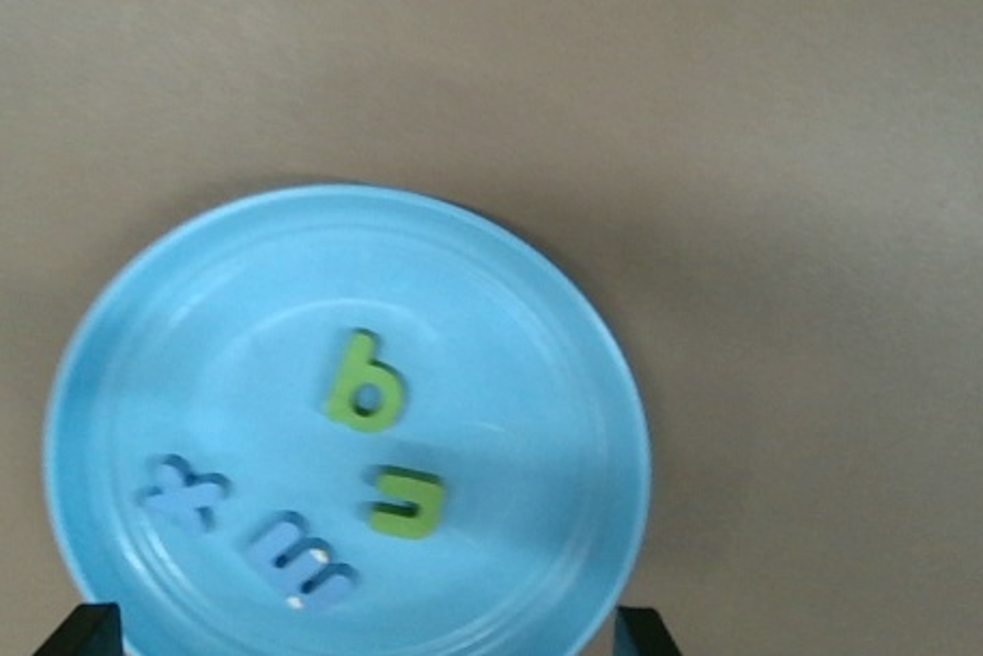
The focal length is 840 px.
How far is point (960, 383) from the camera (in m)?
0.29
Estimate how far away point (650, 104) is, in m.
0.27
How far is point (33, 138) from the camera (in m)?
0.28
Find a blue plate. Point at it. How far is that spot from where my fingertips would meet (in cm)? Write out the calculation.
Where the fingertips would meet: pixel (367, 653), depth ≈ 16.4 cm
Blue plate: pixel (349, 467), depth ≈ 29.7 cm
Forward = object depth − fingertip depth = 29.7 − 16.4 = 13.3 cm
Right of the fingertips ≈ -1.5 cm
Down from the fingertips ≈ -1.6 cm
Straight-line distance = √(forward² + right² + down²) = √(13.3² + (-1.5)² + (-1.6)²) = 13.5 cm
